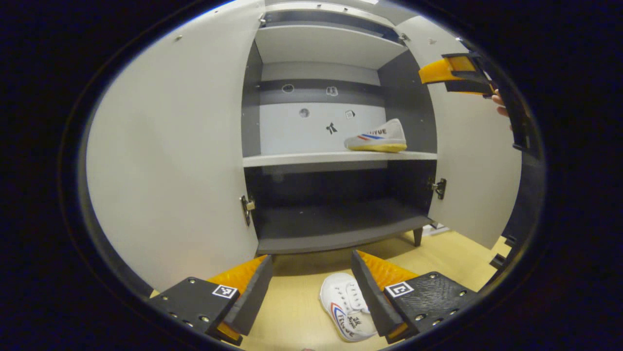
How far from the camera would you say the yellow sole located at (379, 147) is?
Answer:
10.7 in
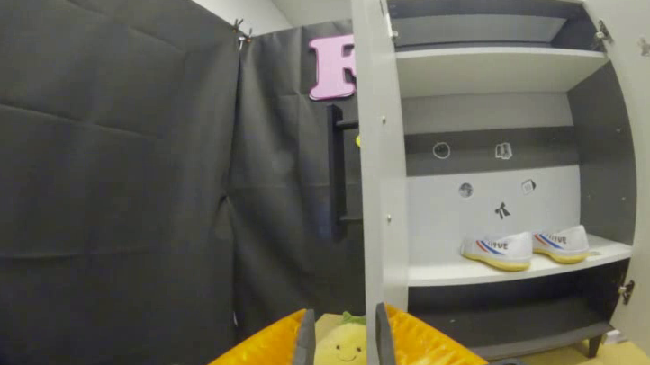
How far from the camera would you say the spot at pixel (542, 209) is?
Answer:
24.9 in
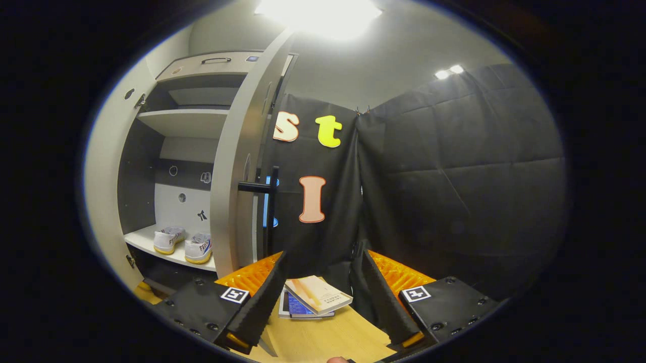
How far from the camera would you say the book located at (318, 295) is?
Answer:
20.7 in
